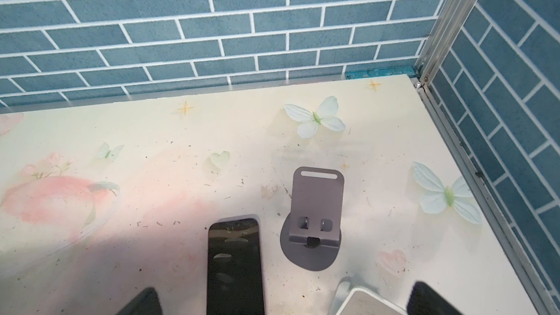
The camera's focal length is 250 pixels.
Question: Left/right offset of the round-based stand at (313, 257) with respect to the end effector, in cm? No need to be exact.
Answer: 5 cm to the right

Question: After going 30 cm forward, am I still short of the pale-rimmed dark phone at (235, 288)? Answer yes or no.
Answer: no

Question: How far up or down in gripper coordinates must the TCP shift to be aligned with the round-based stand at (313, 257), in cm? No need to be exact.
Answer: 19 cm down

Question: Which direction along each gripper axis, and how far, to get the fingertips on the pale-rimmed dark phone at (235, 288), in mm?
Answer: 54 mm to the left / 199 mm down / 153 mm forward

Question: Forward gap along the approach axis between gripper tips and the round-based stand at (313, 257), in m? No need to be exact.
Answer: 0.19 m

